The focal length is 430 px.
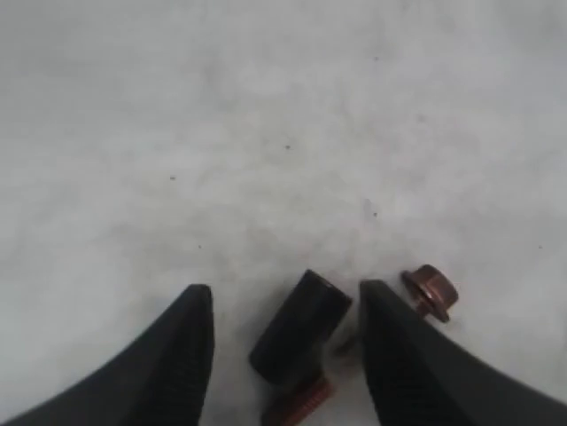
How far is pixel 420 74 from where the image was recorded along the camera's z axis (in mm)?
161

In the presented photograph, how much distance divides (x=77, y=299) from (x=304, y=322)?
0.073 m

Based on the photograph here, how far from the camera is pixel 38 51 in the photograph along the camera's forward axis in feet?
0.470

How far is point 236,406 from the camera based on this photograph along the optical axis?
14.5 cm

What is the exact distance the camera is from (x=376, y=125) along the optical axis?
0.516ft

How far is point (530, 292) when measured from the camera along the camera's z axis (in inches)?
6.39

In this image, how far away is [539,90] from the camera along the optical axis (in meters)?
0.167

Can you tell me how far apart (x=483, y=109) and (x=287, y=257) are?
92 millimetres

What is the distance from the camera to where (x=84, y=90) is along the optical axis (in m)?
0.144

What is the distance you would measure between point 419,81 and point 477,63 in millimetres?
24

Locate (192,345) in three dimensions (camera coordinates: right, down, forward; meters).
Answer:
(-0.020, 0.033, 0.096)

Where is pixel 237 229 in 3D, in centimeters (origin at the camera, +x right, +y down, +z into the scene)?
(-1.6, 1.2, 14.8)

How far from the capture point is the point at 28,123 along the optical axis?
141mm

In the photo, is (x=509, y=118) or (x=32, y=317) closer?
(x=32, y=317)

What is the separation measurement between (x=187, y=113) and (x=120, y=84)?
2.3cm

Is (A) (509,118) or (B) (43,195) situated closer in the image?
(B) (43,195)

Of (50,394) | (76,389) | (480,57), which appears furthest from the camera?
(480,57)

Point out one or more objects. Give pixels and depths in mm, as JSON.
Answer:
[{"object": "loose copper bolt", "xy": [431, 290], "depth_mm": 140}, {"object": "black sleeve", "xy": [301, 334], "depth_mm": 133}]
